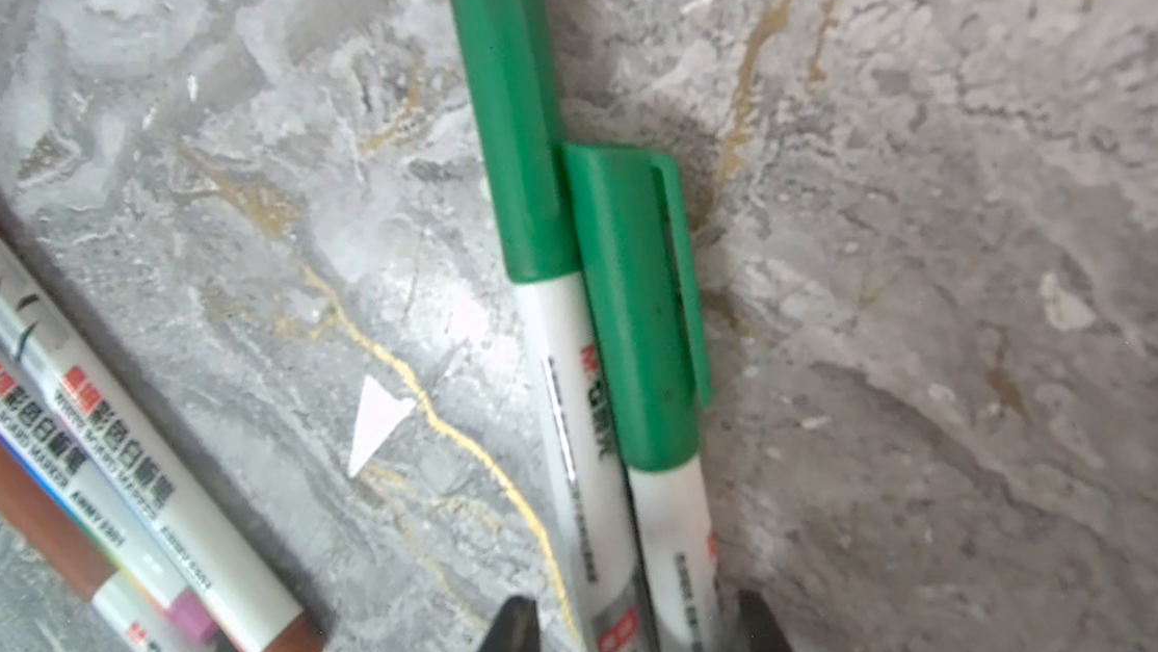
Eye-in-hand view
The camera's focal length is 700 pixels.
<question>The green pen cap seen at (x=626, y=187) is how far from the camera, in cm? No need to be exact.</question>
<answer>9</answer>
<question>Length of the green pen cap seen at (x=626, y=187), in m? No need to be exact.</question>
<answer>0.04</answer>
